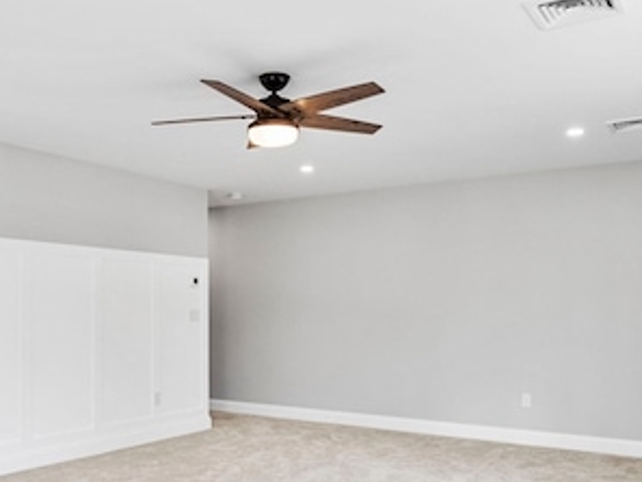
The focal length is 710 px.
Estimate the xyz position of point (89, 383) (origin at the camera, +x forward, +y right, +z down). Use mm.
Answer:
(5621, -1929, 1185)

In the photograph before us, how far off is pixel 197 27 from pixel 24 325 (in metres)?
2.95

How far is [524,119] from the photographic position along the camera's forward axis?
199 inches

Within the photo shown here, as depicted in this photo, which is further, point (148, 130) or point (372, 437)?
point (372, 437)

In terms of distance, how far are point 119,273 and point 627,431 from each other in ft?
14.9

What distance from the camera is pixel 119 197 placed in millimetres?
6191

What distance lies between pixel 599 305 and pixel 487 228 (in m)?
1.20

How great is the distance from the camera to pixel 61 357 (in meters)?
5.38

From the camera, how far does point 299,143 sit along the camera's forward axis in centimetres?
556

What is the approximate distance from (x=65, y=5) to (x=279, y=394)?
5753mm

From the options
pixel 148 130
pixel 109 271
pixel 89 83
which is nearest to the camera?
pixel 89 83

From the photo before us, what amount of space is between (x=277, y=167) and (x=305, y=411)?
294 centimetres

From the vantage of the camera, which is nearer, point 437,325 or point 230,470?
point 230,470

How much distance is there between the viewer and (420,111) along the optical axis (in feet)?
15.6

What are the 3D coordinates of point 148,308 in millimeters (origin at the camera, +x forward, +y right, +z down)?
(6360, -1604, 619)

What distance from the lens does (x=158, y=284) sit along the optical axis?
651cm

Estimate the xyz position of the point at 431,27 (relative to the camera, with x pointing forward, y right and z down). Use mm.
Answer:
(3412, 470, -948)

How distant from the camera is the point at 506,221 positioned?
22.8 feet

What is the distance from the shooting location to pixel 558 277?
263 inches

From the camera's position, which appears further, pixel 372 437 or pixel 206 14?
pixel 372 437

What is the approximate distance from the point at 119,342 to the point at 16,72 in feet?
9.50

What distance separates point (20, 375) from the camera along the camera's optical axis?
5012mm

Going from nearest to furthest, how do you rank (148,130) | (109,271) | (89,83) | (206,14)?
1. (206,14)
2. (89,83)
3. (148,130)
4. (109,271)
